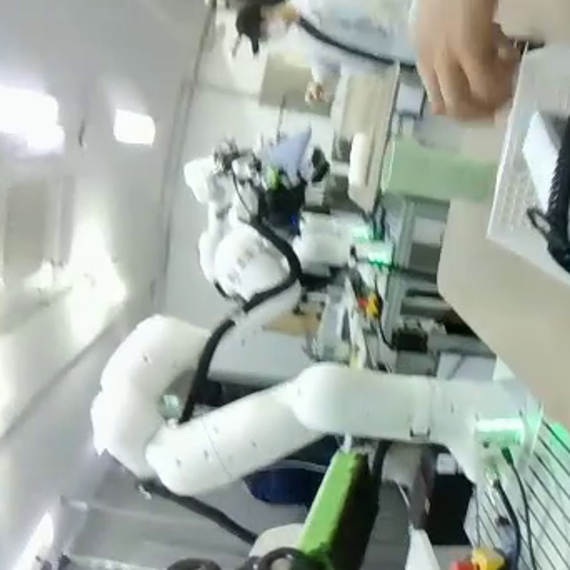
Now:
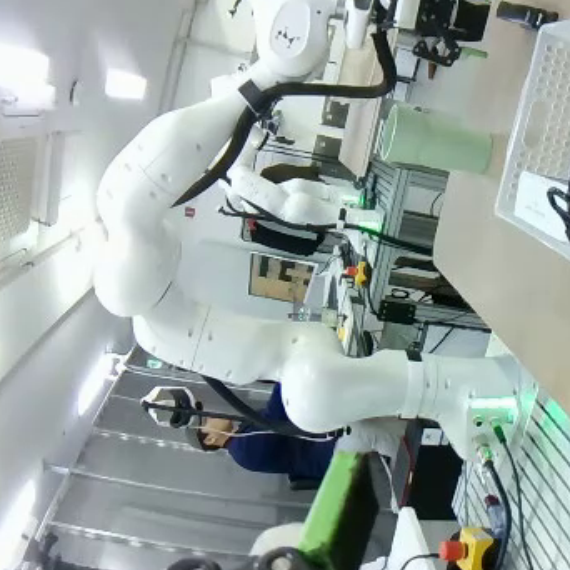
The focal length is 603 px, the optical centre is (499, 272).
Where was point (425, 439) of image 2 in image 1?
[440, 467]
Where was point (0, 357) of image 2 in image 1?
[16, 395]
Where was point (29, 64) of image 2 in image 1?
[37, 108]
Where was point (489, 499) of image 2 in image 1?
[499, 520]
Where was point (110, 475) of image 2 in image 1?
[130, 511]
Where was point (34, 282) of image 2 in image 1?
[48, 321]
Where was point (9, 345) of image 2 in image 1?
[24, 384]
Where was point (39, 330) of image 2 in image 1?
[54, 369]
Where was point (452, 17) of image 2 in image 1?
moved
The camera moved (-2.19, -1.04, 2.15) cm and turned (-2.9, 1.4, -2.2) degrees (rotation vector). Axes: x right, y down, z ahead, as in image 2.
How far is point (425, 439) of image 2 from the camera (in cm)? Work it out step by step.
Match in image 1: (440, 467)
Lens distortion: too large to triangulate
Depth by eye ≈ 223.2 cm
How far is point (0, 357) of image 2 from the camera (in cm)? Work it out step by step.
Match in image 1: (16, 395)
Lens distortion: too large to triangulate
Depth by eye ≈ 213.4 cm
